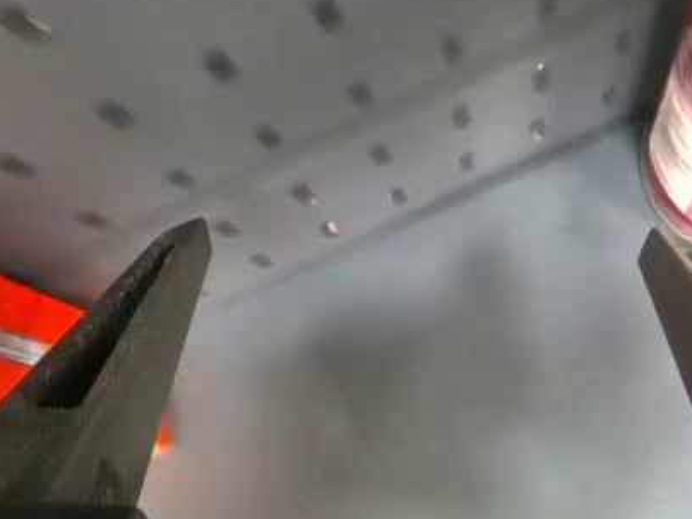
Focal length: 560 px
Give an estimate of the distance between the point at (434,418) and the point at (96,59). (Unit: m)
0.125 m
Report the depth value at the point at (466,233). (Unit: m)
0.185 m
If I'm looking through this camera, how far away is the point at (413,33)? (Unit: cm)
12.7 cm
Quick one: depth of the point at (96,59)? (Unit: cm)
10.9 cm
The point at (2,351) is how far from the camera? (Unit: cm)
13.0 cm
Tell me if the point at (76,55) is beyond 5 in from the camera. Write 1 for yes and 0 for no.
0
